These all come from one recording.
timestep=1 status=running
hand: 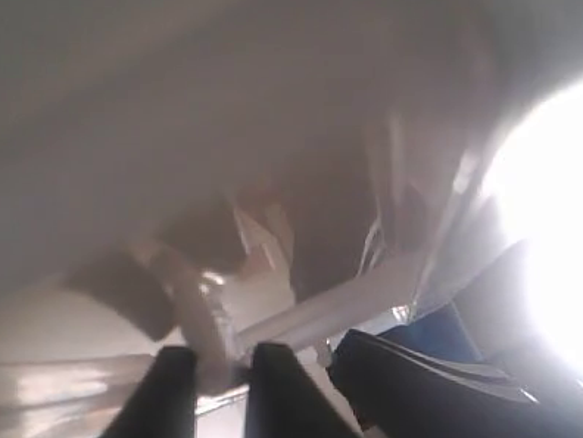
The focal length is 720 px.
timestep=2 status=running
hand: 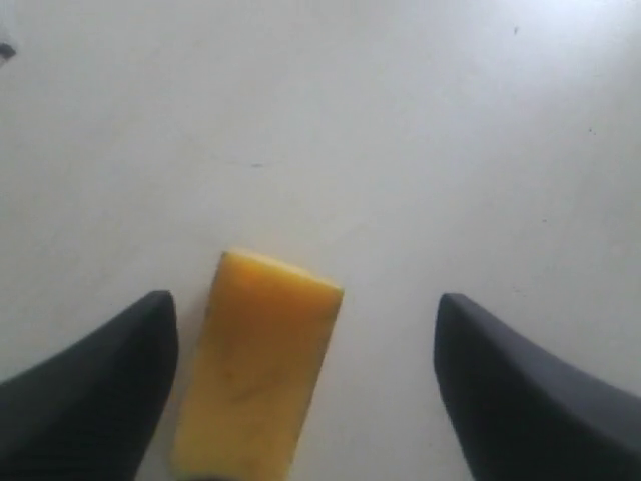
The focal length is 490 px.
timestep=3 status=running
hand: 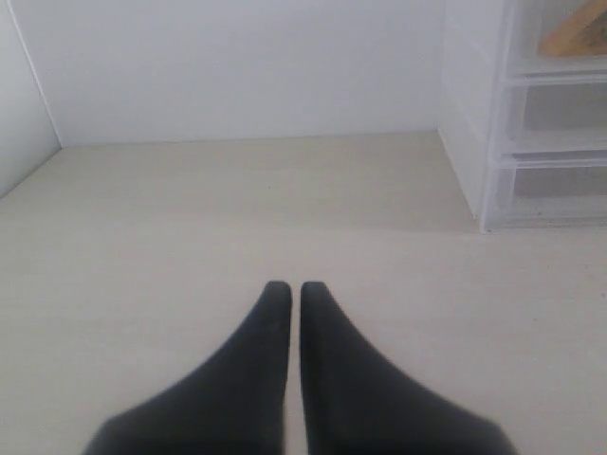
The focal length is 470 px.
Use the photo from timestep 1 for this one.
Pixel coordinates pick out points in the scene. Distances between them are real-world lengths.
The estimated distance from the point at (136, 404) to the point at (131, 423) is 6mm.
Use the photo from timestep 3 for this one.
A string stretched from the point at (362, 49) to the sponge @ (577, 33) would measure 284mm.
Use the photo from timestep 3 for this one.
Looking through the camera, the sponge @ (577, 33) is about 373mm away.
